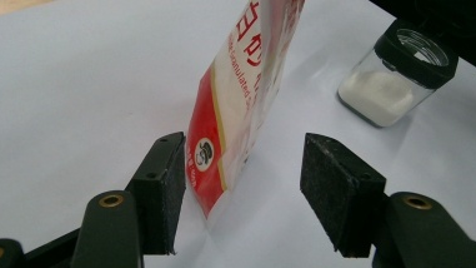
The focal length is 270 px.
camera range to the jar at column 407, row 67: 24.9 centimetres.
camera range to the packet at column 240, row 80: 12.0 centimetres.
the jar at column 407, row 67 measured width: 7.0 centimetres.
